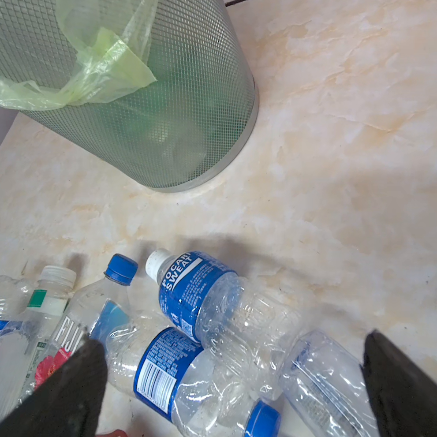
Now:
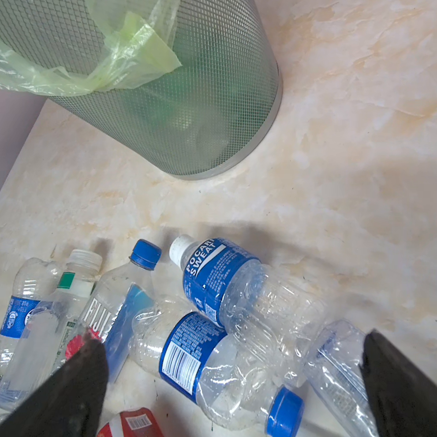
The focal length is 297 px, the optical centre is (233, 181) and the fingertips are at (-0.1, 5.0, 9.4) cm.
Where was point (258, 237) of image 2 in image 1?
[235, 249]
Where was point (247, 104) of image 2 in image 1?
[223, 117]
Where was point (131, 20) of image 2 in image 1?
[104, 36]
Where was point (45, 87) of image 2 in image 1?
[14, 101]
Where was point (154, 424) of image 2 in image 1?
out of view
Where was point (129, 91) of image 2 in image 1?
[103, 105]
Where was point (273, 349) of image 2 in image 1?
[248, 363]
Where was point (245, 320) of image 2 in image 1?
[221, 335]
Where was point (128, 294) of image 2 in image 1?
[103, 311]
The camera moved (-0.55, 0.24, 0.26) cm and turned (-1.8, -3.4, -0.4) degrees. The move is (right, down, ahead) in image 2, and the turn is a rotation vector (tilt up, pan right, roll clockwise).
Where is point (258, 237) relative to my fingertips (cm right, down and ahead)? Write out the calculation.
Match in image 1: (235, 249)
Lens distortion: small
Corrected for the turn = (235, 249) rotated by (1.8, 3.4, 0.4) degrees = (252, 239)
Disparity in x = 252 - 258 = -6 px, too small to triangulate
Depth ≈ 31.2 cm
Right of the camera ≈ 2.6 cm
Down from the camera ≈ 5.5 cm
From the fingertips = (right, down, depth) - fingertips = (2.6, 5.5, 31.2) - (-0.1, 5.0, 9.4) = (2.7, 0.5, 21.8) cm
Between the fingers? no
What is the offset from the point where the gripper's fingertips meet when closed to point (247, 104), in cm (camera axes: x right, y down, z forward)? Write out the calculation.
Match in image 1: (223, 117)
Lens distortion: small
Corrected for the turn = (223, 117) rotated by (1.8, 3.4, 0.4) degrees = (241, 107)
Disparity in x = 241 - 247 = -6 px, too small to triangulate
Depth ≈ 31.6 cm
Right of the camera ≈ 1.5 cm
Down from the camera ≈ -7.7 cm
From the fingertips = (right, down, depth) - fingertips = (1.5, -7.7, 31.6) - (-0.1, 5.0, 9.4) = (1.6, -12.7, 22.2) cm
Between the fingers? no
